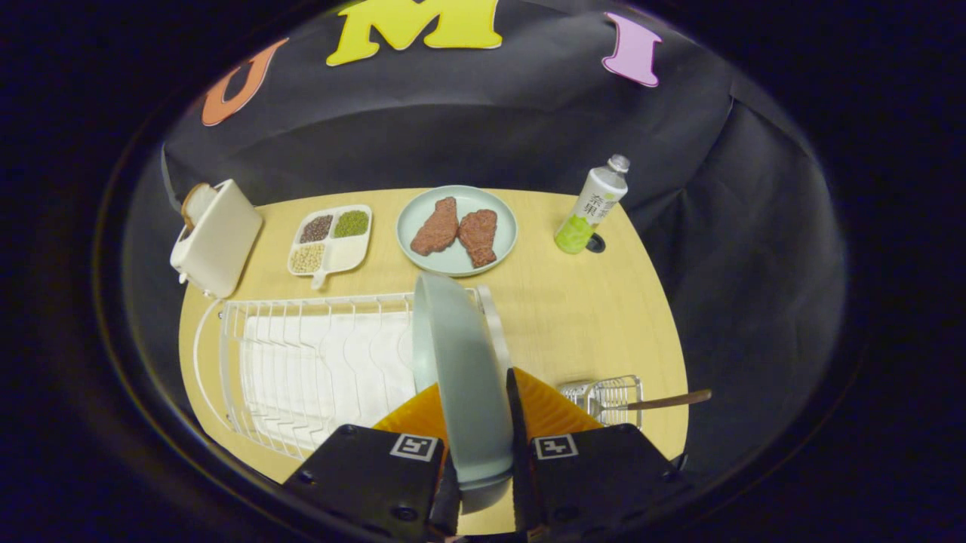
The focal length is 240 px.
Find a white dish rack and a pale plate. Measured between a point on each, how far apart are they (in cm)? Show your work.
White dish rack: at (317, 353), depth ≈ 26.8 cm
Pale plate: at (450, 262), depth ≈ 39.6 cm
Gap across the image ≈ 24.0 cm
Depth gap = 39.6 - 26.8 = 12.8 cm
Distance = √(gap across the image² + depth gap²) = √(24.0² + 12.8²) = 27.2 cm
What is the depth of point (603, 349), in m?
0.333
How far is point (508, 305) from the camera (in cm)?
36.7
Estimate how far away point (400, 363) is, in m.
0.286
